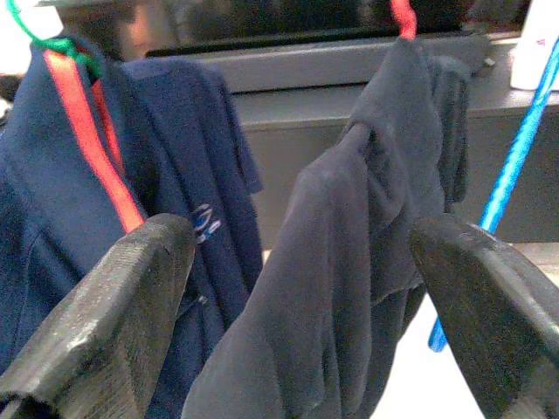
Q1. Find the distance between the surface at 429,242 and the surface at 151,274.
A. 0.04 m
B. 0.07 m
A1. B.

Q2. So how far away from us is the surface at 429,242 in this picture?
A. 0.16 m
B. 0.05 m
C. 0.09 m
D. 0.03 m
A2. C.

Q3. What's the camera depth reading for the surface at 151,274?
A. 0.07 m
B. 0.13 m
A3. A.

Q4. Is the surface at 111,307 in front of the surface at 81,199, as seen from the camera?
A. Yes
B. No
A4. A.

Q5. Please report the distance between the lens and the surface at 463,224.
A. 0.05 m
B. 0.08 m
C. 0.13 m
D. 0.04 m
A5. B.

Q6. So how far away from us is the surface at 486,271 in this picture?
A. 0.14 m
B. 0.20 m
C. 0.10 m
D. 0.07 m
A6. D.

